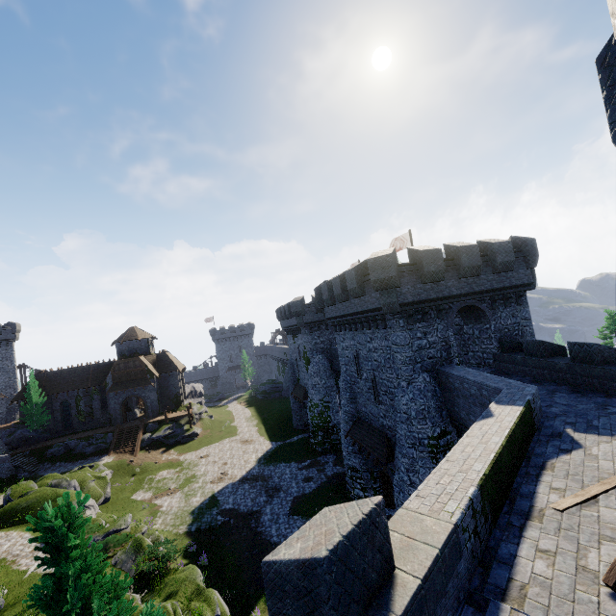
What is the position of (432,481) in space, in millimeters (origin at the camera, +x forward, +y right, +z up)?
(6250, 2529, -3525)

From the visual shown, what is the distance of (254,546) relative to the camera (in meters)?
20.6

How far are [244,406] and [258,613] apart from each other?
1844 inches

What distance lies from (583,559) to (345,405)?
65.8 ft

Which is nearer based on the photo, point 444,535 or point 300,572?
point 300,572

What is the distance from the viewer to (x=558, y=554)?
5250 millimetres

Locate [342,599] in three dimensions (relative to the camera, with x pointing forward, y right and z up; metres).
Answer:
(3.47, 0.39, -3.28)

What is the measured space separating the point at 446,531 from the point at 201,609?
47.8 feet

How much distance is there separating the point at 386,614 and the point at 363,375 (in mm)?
18541

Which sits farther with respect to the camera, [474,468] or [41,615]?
[41,615]

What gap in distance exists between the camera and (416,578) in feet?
13.3

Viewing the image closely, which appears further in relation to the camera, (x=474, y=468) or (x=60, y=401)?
(x=60, y=401)

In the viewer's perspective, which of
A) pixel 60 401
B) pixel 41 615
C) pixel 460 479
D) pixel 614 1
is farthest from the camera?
pixel 60 401

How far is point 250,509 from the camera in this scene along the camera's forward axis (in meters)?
24.9

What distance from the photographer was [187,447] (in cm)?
4100

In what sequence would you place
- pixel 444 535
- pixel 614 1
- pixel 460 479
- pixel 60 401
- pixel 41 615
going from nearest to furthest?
pixel 614 1, pixel 444 535, pixel 460 479, pixel 41 615, pixel 60 401

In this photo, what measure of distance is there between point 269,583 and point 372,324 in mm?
16364

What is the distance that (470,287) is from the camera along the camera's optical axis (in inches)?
707

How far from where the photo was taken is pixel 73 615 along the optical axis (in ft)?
17.0

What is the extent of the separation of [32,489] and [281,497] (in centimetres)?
2099

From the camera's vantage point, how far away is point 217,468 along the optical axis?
1308 inches

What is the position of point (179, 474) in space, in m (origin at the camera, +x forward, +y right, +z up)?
(33.09, -13.81, -17.94)

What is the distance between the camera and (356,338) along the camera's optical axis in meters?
22.1
